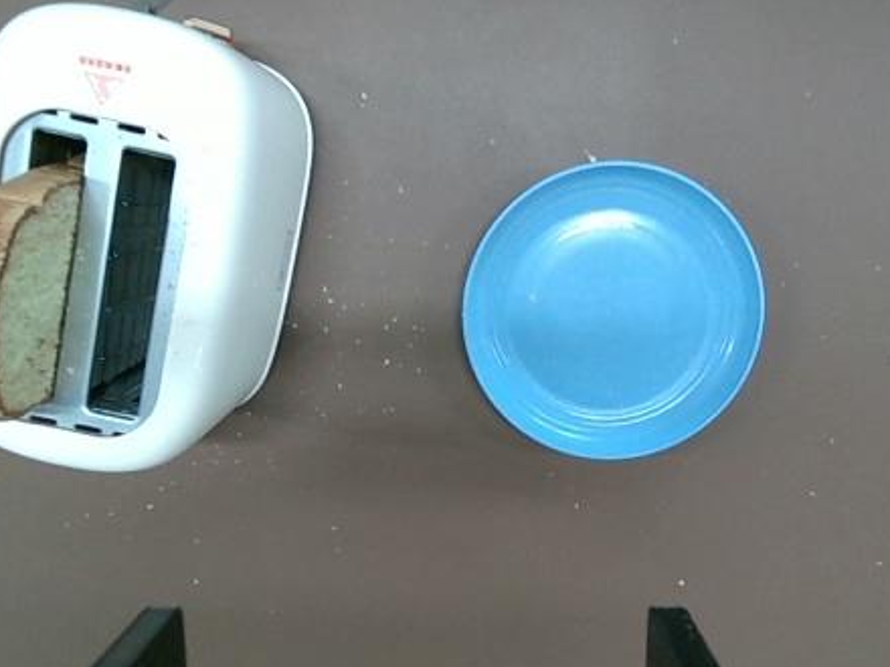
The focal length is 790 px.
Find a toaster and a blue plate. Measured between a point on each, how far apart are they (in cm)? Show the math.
Toaster: pixel (189, 132), depth ~ 35.6 cm
Blue plate: pixel (615, 304), depth ~ 53.1 cm
Difference in the image plane ~ 23.8 cm
Depth difference = 53.1 - 35.6 = 17.5 cm
Total distance = sqrt(difference in the image plane**2 + depth difference**2) = sqrt(23.8**2 + 17.5**2) = 29.5 cm
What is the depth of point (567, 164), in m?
0.522
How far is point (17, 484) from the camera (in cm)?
55.0
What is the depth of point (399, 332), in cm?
53.8
